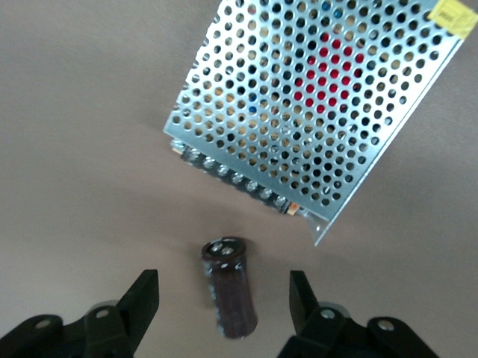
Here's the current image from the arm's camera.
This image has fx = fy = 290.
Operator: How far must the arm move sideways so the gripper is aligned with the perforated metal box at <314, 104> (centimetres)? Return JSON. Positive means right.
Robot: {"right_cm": 4.6}
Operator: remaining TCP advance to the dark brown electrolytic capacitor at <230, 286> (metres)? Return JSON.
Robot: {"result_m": 0.019}
